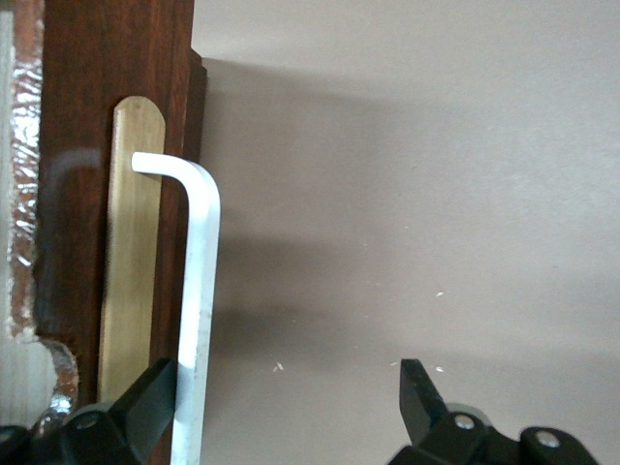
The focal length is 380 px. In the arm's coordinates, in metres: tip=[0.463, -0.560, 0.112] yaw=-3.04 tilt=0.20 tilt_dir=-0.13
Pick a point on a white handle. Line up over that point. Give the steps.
White handle: pixel (203, 196)
Going straight down, the gripper lands at: (331, 311)
Error right in the picture ~ -0.020 m
Error up in the picture ~ 0.078 m
Picture right, in the arm's axes = (cos(yaw), sin(yaw)) = (cos(-3.04), sin(-3.04)) = (-0.995, -0.101)
Picture up, in the arm's axes = (-sin(yaw), cos(yaw)) = (0.101, -0.995)
Move = error right * picture right + error up * picture up = -0.020 * (-0.995, -0.101) + 0.078 * (0.101, -0.995) = (0.028, -0.076) m
New position = tip + move = (0.463, -0.560) + (0.028, -0.076) = (0.491, -0.636) m
Length of the move = sqrt(0.028**2 + (-0.076)**2) = 0.081 m
Lined up before moving (within 0.02 m)? 0.081 >= 0.02, so no
